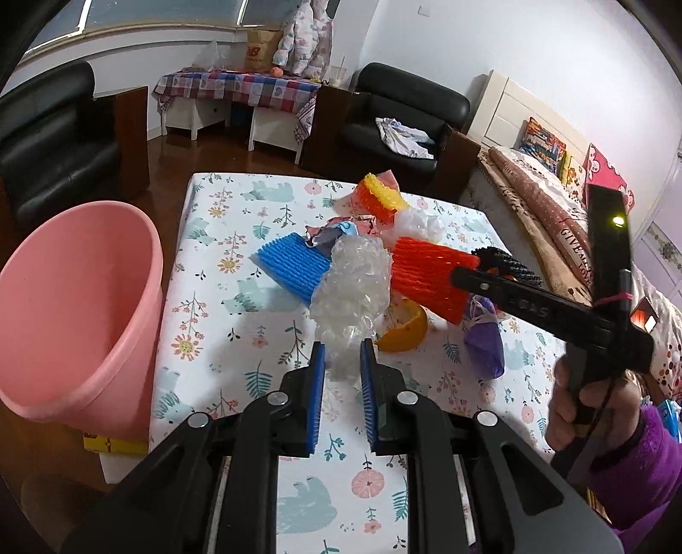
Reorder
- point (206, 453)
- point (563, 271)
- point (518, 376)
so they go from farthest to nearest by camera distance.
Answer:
point (563, 271) > point (518, 376) > point (206, 453)

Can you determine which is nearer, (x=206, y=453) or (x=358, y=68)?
(x=206, y=453)

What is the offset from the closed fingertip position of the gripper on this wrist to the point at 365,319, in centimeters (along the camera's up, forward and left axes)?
(1.5, 0.1, -1.2)

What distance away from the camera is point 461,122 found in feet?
4.788

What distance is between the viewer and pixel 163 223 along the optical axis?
2.947 ft

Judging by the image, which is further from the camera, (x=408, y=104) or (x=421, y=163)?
(x=408, y=104)

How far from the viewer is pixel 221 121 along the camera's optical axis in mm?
1797

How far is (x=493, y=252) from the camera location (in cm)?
24.7

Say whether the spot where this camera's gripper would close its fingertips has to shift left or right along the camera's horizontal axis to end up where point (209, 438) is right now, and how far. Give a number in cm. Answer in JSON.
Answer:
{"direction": "left", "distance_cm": 3.9}

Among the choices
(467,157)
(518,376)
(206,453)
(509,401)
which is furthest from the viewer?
(467,157)

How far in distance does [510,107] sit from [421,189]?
107.5cm

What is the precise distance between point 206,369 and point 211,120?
2.162 meters

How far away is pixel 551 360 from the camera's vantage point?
0.258 meters

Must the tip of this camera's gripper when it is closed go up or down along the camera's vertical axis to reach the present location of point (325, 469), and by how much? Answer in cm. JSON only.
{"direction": "down", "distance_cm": 8.5}

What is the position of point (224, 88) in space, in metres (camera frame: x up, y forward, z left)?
(1.217, 1.200, 0.744)

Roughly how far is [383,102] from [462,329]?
1.734 meters

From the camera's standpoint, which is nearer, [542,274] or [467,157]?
[542,274]

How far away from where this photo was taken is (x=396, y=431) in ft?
0.227

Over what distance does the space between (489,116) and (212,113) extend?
2069 mm

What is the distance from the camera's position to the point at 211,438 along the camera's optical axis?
0.062 m

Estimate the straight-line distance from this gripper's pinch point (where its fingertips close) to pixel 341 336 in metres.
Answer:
0.008

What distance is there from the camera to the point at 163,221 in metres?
0.902

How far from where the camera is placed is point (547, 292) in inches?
4.79

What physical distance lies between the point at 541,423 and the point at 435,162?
4.335 ft

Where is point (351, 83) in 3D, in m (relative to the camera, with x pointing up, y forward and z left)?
(1.465, 1.547, -0.064)

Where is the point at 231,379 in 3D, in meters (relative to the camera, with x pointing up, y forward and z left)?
(-0.068, 0.161, 0.076)

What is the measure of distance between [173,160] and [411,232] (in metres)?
1.668
